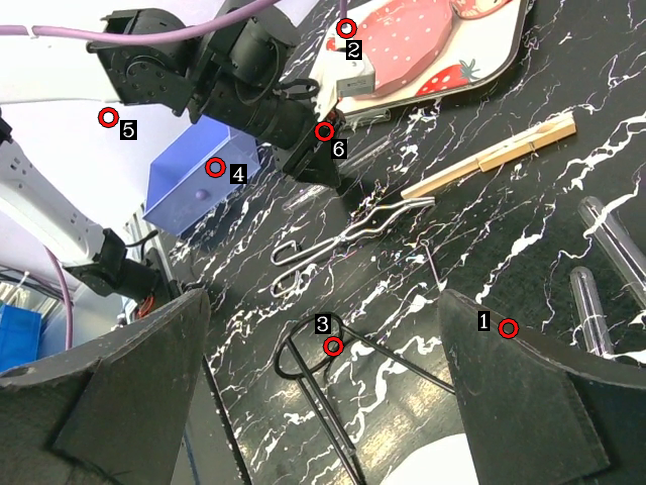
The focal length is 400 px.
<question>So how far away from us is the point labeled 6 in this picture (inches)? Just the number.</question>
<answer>17.0</answer>
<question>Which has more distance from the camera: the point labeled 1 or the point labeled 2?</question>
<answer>point labeled 2</answer>
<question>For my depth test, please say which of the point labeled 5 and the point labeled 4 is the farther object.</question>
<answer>point labeled 5</answer>
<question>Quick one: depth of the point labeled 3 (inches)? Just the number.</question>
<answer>16.7</answer>
